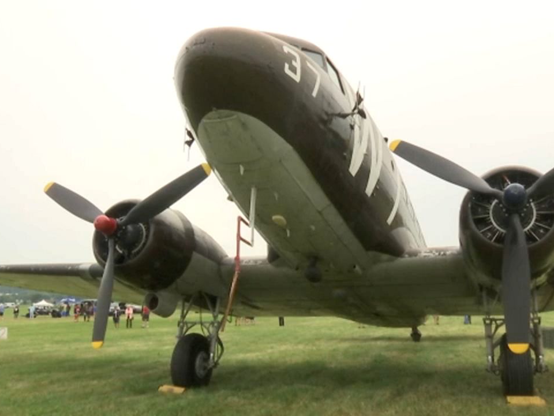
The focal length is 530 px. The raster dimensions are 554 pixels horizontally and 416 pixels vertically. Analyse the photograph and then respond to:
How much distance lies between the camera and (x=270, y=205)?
7061 millimetres

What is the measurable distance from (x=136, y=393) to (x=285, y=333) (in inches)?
538

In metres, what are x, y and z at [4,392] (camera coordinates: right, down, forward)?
(-4.38, 2.97, 8.88)

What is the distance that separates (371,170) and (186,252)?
3607 millimetres

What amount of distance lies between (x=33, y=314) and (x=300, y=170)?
5511 cm

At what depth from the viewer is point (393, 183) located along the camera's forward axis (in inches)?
359

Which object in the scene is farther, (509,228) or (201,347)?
(201,347)

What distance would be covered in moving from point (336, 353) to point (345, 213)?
713cm

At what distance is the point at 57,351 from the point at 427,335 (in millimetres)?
12236

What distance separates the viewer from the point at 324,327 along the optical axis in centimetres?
2563

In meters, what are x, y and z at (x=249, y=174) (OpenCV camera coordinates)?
(-0.34, -0.41, 6.57)

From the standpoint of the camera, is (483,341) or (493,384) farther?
(483,341)

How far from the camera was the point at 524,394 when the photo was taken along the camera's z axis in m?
6.95

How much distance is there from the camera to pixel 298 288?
32.0ft

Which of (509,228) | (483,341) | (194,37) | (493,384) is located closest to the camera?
(194,37)

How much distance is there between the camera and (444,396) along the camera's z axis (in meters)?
7.48

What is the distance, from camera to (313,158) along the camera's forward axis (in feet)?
21.4

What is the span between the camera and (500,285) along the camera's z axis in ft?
24.2

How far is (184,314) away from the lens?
9958 mm

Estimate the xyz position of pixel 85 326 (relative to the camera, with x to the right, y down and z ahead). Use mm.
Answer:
(-11374, 7032, 32526)

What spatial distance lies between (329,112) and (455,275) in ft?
11.6

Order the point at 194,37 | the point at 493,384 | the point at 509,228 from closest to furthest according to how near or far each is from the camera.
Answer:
1. the point at 194,37
2. the point at 509,228
3. the point at 493,384

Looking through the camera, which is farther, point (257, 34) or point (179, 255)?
point (179, 255)
